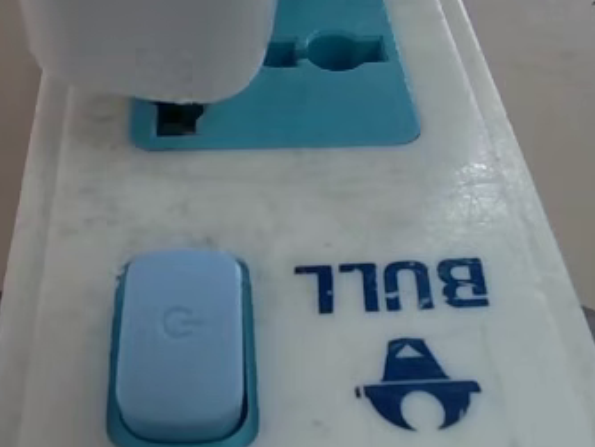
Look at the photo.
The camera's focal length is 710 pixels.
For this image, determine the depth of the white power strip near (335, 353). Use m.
~0.07m

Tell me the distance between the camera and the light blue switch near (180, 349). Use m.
~0.06m

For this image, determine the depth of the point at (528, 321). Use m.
~0.07m

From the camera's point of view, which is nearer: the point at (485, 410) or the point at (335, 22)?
The point at (485, 410)

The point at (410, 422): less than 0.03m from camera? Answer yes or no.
No

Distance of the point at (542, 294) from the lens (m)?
~0.07m

